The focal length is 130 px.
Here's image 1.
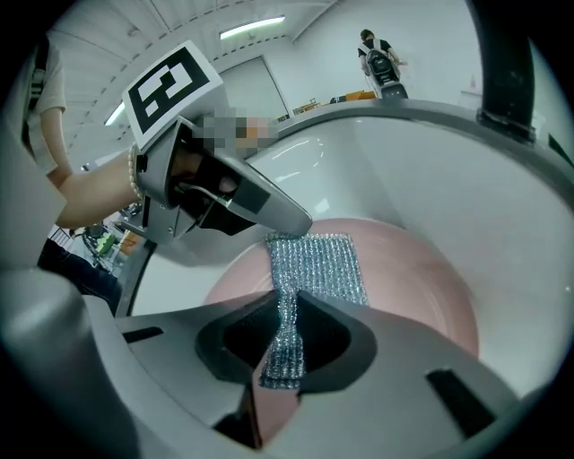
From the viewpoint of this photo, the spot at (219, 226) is one hundred forty-nine millimetres away.
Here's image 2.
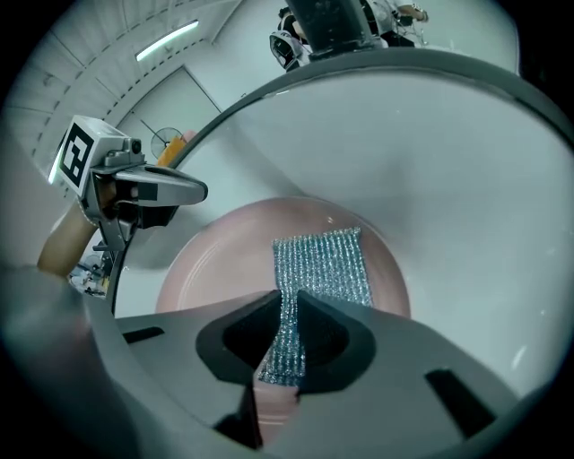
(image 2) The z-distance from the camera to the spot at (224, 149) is two hundred nine millimetres.
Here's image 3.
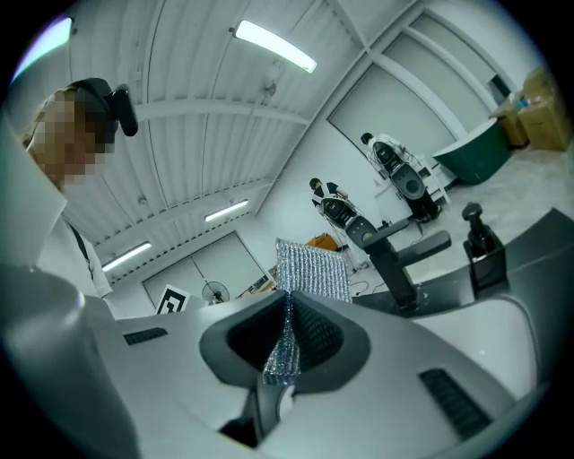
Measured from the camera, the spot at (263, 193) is four thousand two hundred eighty-four millimetres away.
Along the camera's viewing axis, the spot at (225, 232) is four thousand four hundred fifty-one millimetres out.
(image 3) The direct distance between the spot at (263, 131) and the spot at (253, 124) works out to three hundred six millimetres.
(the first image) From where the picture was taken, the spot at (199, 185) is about ninety-two millimetres away.
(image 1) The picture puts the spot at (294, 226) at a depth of one hundred nineteen millimetres.
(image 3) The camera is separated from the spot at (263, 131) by two thousand one hundred thirty-seven millimetres.
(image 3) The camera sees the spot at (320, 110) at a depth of two thousand two hundred sixty-seven millimetres.
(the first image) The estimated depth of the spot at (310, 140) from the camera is one hundred ninety-two millimetres.
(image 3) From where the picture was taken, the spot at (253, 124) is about one thousand eight hundred sixty millimetres away.
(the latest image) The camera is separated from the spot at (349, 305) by seventy-nine millimetres.
